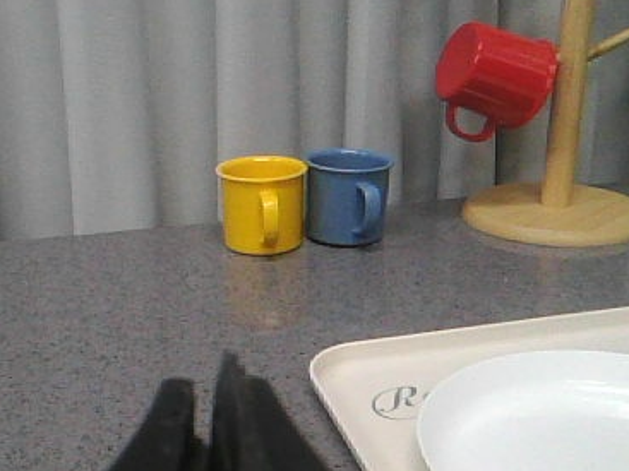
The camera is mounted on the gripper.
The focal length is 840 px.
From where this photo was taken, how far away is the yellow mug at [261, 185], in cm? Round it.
about 67 centimeters
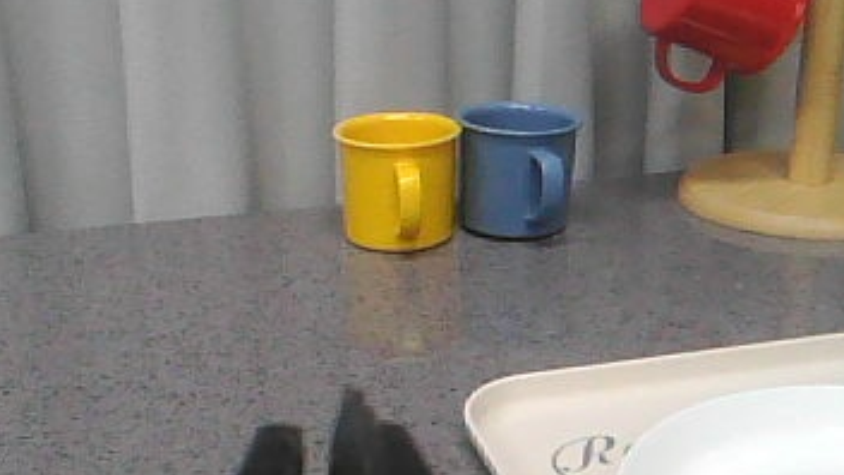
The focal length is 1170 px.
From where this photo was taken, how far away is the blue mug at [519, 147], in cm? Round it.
about 68 centimeters
